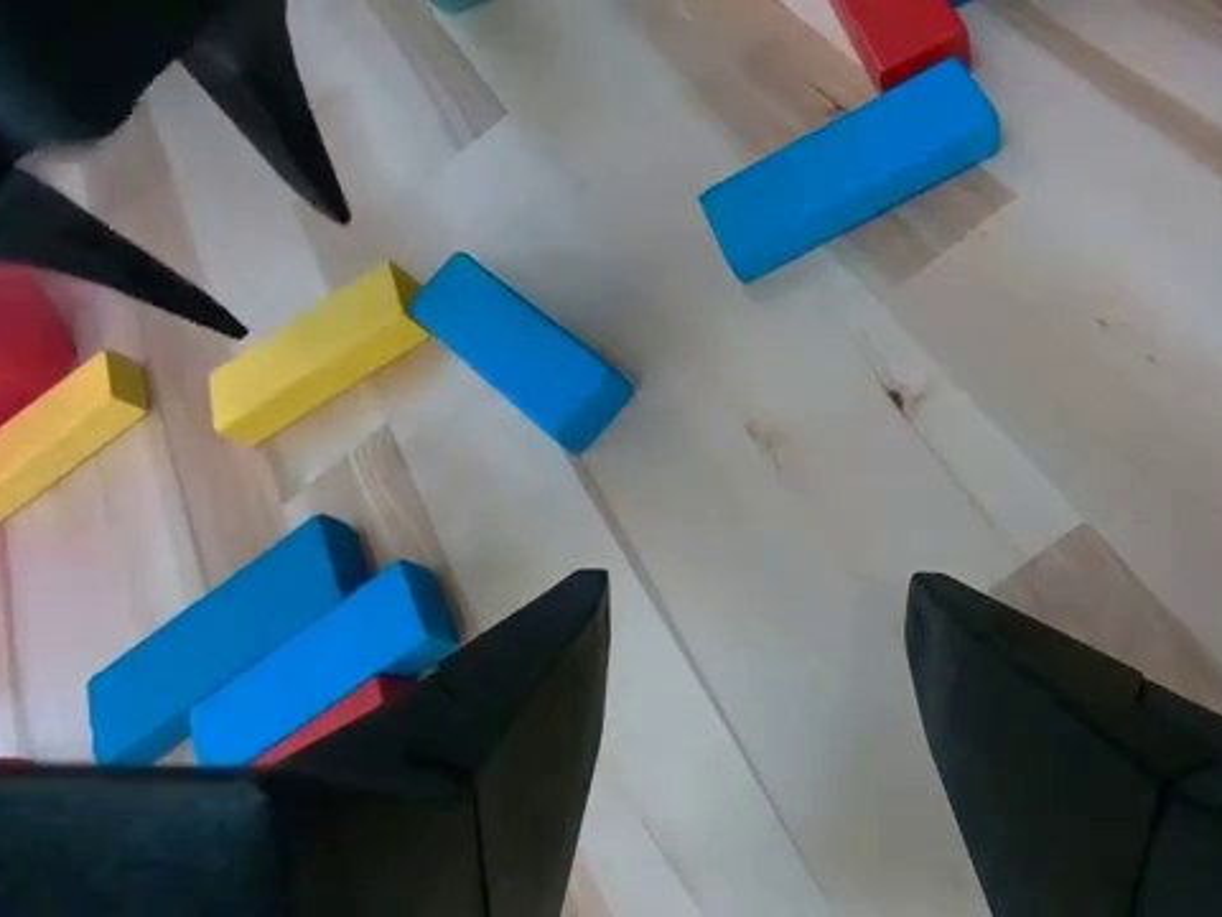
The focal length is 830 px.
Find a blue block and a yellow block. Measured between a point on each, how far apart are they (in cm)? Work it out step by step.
Blue block: at (288, 587), depth ≈ 22.7 cm
Yellow block: at (62, 429), depth ≈ 29.0 cm
Difference across the image ≈ 12.2 cm
Depth difference = 29.0 - 22.7 = 6.3 cm
Straight-line distance = √(difference across the image² + depth difference²) = √(12.2² + 6.3²) = 13.7 cm
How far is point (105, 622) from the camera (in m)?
0.268
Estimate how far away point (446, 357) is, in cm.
25.6
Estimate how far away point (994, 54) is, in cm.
22.3
